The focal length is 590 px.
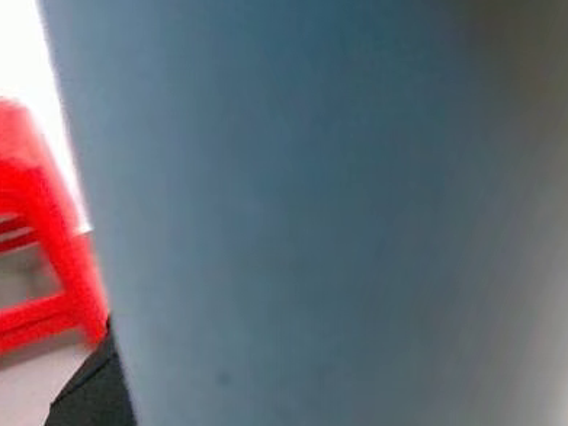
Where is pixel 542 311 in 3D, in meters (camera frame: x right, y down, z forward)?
(0.021, 0.008, 0.048)

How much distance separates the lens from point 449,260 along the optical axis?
45 mm

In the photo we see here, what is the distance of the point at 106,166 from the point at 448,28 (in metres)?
0.029

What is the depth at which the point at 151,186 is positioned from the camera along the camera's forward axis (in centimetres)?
4.6

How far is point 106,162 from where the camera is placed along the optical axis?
1.88 inches

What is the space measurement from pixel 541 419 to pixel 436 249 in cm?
2.4

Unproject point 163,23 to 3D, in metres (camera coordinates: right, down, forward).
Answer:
(-0.008, -0.013, 0.039)

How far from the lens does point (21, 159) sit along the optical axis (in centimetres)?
90.5

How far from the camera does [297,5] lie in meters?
0.037

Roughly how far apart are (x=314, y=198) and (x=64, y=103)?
24 millimetres

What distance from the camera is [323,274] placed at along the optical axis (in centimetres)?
4.5

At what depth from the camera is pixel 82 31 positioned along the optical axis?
0.043 metres

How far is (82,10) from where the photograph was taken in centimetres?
4.2

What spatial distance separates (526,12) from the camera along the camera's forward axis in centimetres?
3.7

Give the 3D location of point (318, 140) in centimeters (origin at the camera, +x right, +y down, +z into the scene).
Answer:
(0.2, -0.5, 4.0)

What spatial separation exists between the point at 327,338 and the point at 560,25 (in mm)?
28
